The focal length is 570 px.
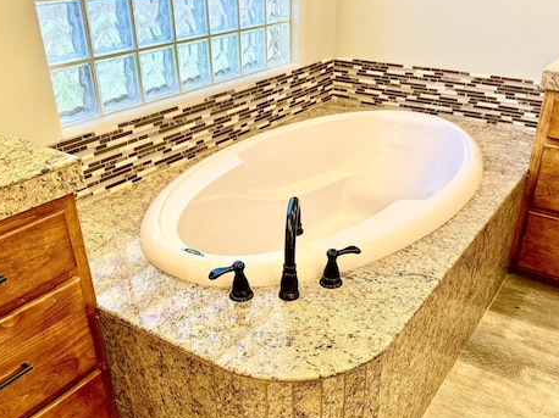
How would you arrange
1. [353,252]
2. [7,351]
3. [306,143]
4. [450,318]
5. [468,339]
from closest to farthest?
[7,351] < [353,252] < [450,318] < [468,339] < [306,143]

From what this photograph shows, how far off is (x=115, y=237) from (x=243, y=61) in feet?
3.64

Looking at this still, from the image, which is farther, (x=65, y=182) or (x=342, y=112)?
(x=342, y=112)

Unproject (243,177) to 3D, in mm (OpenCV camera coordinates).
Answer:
(-136, -119, 2179)

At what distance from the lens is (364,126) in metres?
2.66

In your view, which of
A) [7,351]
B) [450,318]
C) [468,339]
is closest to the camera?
[7,351]

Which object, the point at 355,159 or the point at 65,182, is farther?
the point at 355,159

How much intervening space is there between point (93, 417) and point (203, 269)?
1.53 feet

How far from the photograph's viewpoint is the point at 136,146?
204 cm

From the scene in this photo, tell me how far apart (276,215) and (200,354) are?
1.15 meters

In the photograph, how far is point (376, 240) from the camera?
1.57 m

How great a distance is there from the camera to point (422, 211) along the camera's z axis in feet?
5.64

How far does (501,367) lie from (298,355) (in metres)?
1.04

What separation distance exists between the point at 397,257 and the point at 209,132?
3.50 ft

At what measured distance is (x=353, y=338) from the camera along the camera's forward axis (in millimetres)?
1264

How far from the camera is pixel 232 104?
2.41 meters

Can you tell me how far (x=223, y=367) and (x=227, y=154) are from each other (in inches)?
43.6

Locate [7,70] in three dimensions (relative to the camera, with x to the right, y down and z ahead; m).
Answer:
(-0.74, -0.38, 1.61)

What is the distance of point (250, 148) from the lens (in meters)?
2.25

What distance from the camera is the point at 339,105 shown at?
3.01 m

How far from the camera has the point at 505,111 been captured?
2.63m

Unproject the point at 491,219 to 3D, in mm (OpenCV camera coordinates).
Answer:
(694, 36, 1848)

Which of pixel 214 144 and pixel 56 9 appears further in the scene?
pixel 214 144
